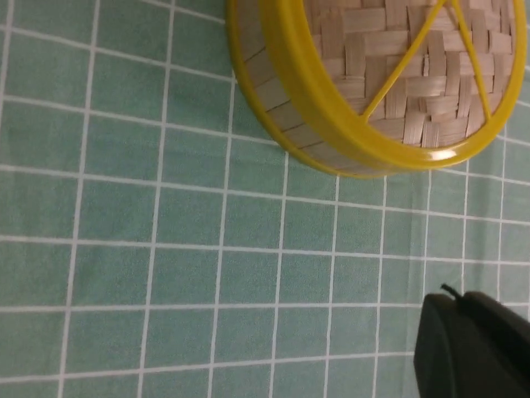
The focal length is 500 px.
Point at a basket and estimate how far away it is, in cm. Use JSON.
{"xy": [381, 79], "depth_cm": 30.2}
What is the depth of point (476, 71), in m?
0.33
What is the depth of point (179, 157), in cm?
33.4
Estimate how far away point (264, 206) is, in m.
0.36
